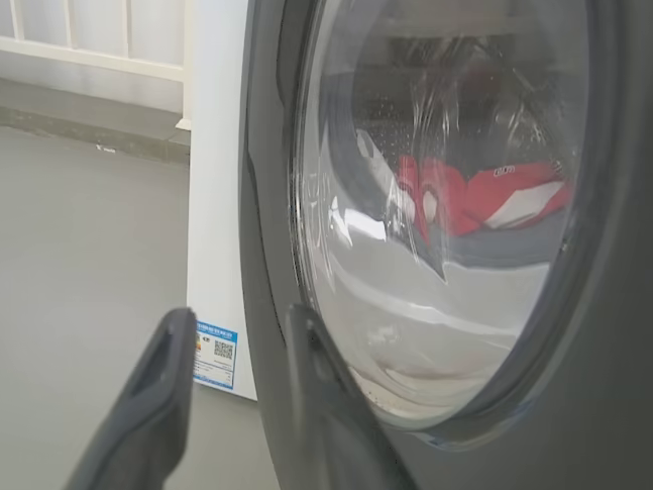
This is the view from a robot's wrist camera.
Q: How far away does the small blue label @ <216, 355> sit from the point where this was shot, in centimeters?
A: About 62.3 cm.
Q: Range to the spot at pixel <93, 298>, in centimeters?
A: The depth is 73.1 cm.
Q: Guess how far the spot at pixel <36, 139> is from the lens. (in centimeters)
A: Looks like 113.1 cm.
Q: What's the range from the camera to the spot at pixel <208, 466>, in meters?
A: 0.564 m or so.
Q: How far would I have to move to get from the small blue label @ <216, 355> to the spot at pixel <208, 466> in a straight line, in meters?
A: I'd say 0.136 m.
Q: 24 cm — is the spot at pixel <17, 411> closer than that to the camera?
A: No.
